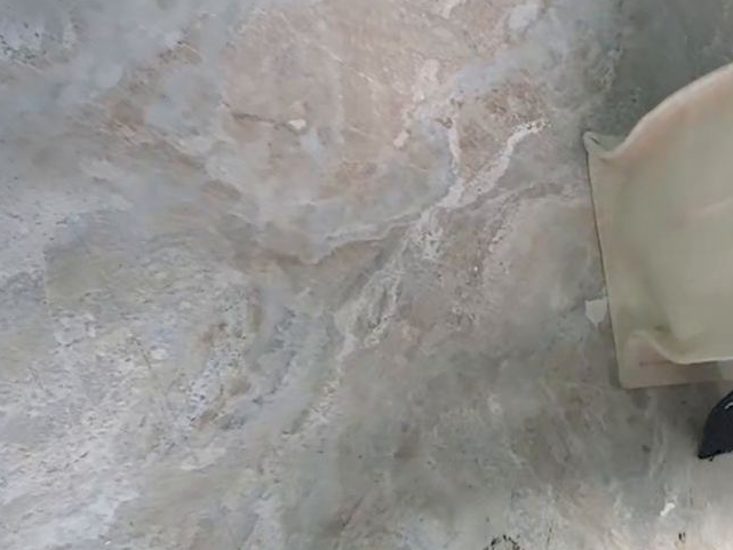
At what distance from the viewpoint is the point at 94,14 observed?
1.267 ft

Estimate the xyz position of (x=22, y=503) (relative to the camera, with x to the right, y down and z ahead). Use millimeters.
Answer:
(-119, 78, 329)

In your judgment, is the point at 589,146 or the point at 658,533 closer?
the point at 658,533

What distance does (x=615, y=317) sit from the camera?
43.3 centimetres

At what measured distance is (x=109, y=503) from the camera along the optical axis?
1.107ft

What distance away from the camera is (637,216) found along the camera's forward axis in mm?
424

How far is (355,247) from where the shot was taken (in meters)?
0.40

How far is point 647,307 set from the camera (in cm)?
41.5

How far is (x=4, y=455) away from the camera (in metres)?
0.33

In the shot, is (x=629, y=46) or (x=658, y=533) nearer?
(x=658, y=533)

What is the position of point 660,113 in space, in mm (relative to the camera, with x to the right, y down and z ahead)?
(161, -83, 393)

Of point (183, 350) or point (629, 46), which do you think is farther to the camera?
point (629, 46)

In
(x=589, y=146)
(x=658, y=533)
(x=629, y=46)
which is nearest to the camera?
(x=658, y=533)

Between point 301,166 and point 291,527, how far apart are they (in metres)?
0.16

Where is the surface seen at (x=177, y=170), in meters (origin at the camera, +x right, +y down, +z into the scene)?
(-0.079, -0.045, 0.380)

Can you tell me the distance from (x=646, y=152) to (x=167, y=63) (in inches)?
9.87

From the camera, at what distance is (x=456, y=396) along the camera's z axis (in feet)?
1.29

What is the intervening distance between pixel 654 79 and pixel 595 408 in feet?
0.74

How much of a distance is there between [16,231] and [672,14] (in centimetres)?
42.9

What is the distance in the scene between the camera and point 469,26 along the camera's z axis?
455 mm

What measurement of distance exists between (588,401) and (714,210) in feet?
0.40

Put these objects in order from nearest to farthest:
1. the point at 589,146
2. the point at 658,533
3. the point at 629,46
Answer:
the point at 658,533
the point at 589,146
the point at 629,46

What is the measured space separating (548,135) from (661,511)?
0.710 ft
